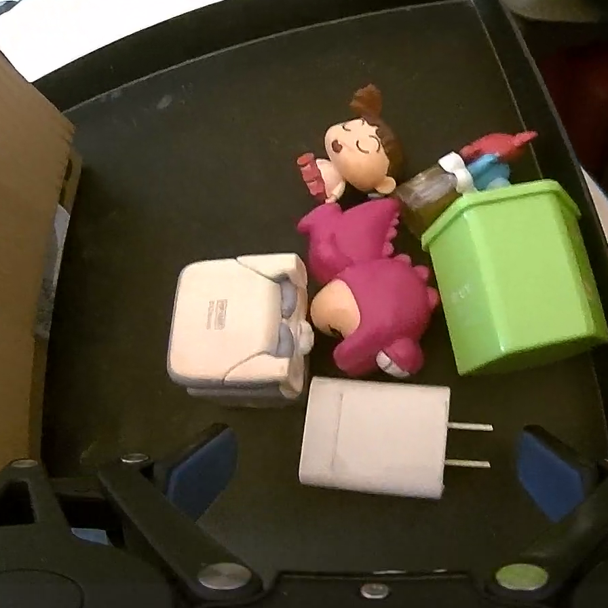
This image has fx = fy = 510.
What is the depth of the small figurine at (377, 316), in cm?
16.0
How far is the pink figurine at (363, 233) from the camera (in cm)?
17.2
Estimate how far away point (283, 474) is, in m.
0.169
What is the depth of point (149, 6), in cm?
30.8
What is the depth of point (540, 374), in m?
0.168
